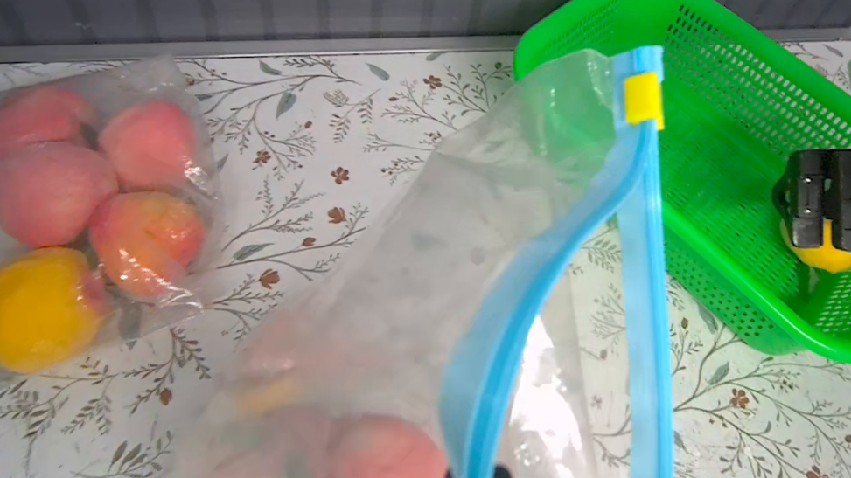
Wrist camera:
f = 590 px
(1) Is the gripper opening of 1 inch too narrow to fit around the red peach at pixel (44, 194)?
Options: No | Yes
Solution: Yes
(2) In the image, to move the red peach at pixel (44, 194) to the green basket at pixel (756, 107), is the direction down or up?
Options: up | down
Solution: up
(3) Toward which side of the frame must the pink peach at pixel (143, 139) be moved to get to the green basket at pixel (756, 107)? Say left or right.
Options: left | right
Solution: right
